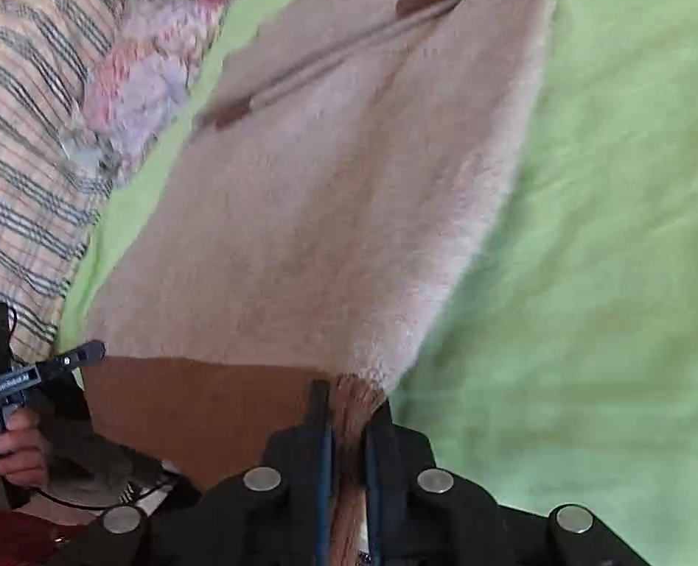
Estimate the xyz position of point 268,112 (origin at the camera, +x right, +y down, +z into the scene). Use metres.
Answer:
(-0.075, -0.159, 0.397)

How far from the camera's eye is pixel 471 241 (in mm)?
144

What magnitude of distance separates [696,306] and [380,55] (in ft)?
0.973

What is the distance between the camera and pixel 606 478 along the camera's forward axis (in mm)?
94

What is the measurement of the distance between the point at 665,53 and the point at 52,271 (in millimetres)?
800

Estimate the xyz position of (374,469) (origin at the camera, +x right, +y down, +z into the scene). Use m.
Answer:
(0.005, 0.038, 0.087)

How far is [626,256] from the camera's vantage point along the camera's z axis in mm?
117

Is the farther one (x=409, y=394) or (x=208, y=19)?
(x=208, y=19)

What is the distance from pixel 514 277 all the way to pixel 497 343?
0.024 metres

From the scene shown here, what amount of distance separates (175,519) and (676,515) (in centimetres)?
11.1

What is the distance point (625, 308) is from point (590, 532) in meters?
0.071

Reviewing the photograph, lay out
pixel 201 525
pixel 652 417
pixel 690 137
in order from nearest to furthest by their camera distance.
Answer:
pixel 201 525, pixel 652 417, pixel 690 137

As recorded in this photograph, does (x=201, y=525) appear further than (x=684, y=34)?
No

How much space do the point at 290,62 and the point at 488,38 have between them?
26.7cm

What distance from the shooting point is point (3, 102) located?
597 millimetres

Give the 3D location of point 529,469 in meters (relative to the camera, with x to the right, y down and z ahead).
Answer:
(0.049, 0.051, 0.109)

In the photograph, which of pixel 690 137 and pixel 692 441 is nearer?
pixel 692 441

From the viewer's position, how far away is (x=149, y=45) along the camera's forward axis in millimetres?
745

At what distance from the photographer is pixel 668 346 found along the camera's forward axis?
97 millimetres

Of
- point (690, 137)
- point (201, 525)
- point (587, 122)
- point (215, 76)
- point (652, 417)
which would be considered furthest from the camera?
point (215, 76)

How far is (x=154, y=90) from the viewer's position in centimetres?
75.0

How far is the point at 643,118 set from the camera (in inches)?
5.16

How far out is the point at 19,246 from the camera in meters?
0.603
